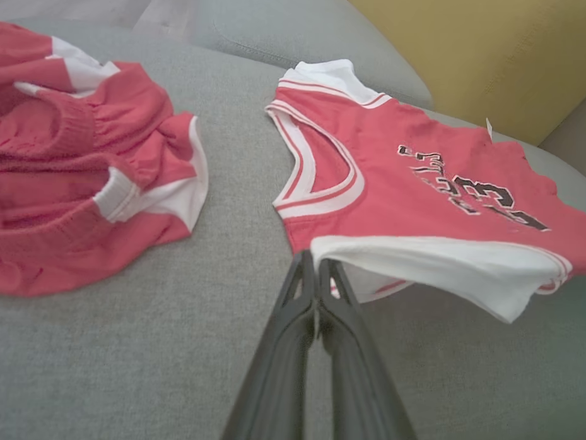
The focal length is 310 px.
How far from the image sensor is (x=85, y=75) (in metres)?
0.193

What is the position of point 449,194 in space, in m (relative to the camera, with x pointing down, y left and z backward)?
(-0.026, -0.157, -0.299)

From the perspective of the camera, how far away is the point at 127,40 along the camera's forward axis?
1.208 ft

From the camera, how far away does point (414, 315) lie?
0.220 meters

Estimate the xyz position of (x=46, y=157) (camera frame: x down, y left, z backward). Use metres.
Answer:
(-0.033, 0.128, -0.168)

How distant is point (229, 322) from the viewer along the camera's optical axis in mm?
181

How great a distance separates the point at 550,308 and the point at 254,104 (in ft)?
1.172

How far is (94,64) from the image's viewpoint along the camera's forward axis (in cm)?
21.7

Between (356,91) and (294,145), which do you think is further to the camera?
(356,91)

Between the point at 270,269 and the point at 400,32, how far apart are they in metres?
1.053

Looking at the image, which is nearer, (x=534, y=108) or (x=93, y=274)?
(x=93, y=274)

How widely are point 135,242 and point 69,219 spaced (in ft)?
0.128

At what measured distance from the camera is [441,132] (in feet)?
1.337

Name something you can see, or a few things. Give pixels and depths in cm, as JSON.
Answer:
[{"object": "yellow cushion", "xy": [491, 54], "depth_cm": 64.7}]

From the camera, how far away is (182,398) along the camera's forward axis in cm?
15.6

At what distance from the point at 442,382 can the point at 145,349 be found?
0.628 feet

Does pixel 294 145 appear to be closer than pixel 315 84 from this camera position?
Yes

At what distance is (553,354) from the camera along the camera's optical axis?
0.806ft
